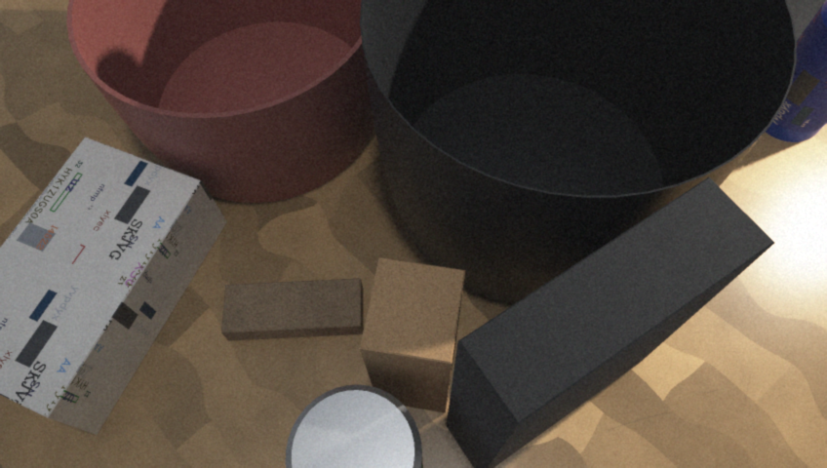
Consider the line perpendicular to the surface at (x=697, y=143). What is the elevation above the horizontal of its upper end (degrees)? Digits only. 5
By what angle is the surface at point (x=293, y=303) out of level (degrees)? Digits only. 0
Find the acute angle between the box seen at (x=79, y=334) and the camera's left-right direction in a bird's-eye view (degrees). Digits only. 67
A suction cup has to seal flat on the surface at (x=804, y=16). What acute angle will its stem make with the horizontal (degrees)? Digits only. 90
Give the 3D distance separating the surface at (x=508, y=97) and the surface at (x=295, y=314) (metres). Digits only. 0.272
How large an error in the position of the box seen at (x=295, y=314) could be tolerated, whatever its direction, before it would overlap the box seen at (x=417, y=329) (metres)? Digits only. 0.020
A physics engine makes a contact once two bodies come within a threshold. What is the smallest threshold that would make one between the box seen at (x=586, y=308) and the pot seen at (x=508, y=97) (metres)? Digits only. 0.007
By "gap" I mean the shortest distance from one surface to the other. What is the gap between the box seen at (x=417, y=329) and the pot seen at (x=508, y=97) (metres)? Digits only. 0.030
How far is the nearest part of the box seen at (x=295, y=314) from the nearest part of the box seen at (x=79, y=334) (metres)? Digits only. 0.036
